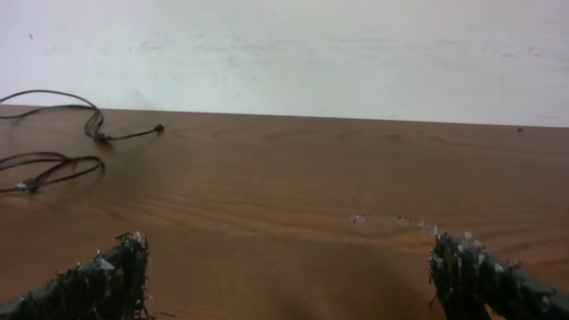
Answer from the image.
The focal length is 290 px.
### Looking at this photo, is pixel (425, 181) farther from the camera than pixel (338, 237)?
yes

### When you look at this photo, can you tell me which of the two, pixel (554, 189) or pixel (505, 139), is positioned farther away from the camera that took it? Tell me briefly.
That would be pixel (505, 139).

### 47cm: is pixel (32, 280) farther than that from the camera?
no

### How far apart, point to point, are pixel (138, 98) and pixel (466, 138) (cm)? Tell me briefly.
They're about 69.2cm apart.

